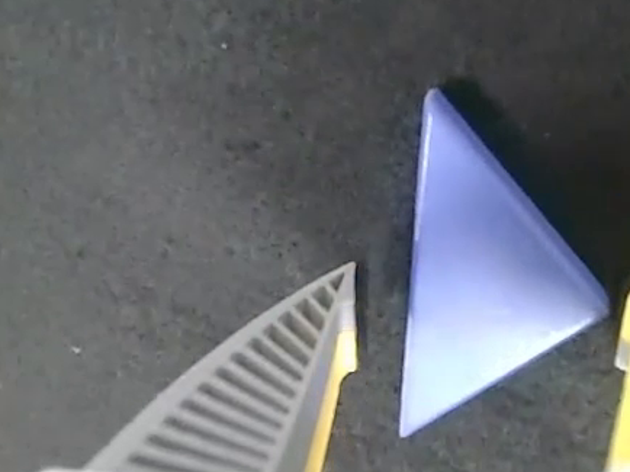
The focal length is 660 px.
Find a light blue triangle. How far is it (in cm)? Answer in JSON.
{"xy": [501, 291], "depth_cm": 10.0}
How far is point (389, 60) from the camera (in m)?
0.095
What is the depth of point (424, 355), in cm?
10.8
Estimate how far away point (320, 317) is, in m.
0.111
